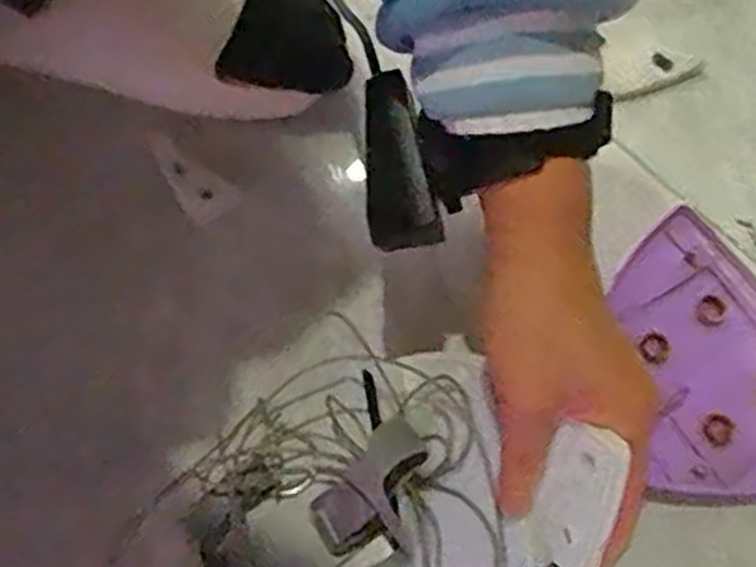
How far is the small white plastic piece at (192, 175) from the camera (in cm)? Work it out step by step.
Endpoints: (146, 135), (237, 203)
Physical span ≈ 6.4 cm
Apparent span = √((237 - 146)² + (203 - 135)²) = 114 px
Focal length ≈ 880 px
Distance = focal length · physical span / apparent span = 880 · 6.4 / 114 = 49.4 cm
